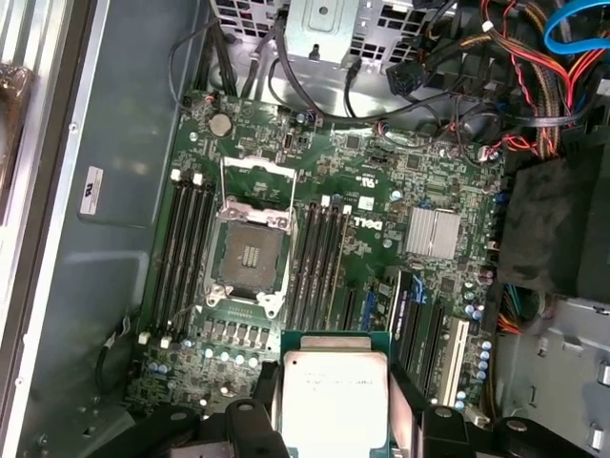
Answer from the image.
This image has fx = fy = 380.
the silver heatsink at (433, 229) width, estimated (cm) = 4.4
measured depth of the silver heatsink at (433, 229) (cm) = 33.9
